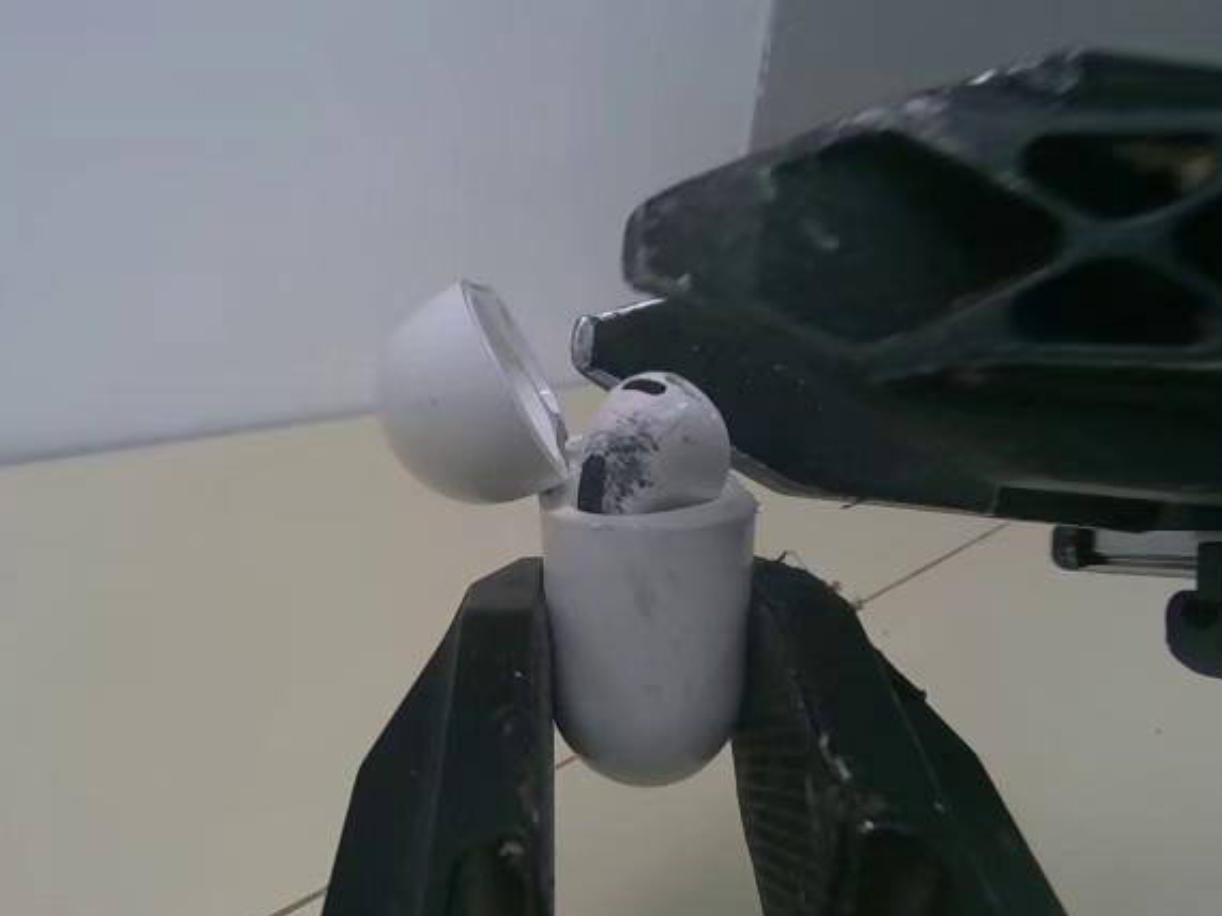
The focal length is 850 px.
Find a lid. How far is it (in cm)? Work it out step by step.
Position in the image: (471, 422)
Edge pixels: (417, 310), (512, 500)
Size in the image = sqrt((512 - 417)^2 + (500 - 310)^2) = 212 px
True size ≈ 1.9 cm
Distance from the camera = focal length * true size / size in the image = 850 * 1.9 / 212 = 7.6 cm
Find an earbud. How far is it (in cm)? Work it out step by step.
Position in the image: (658, 444)
Edge pixels: (585, 443), (728, 443)
Size in the image = 728 - 585 = 143 px
True size ≈ 1.4 cm
Distance from the camera = focal length * true size / size in the image = 850 * 1.4 / 143 = 8.3 cm
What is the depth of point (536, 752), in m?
0.063
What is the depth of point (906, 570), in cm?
47.7
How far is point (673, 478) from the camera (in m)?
0.078
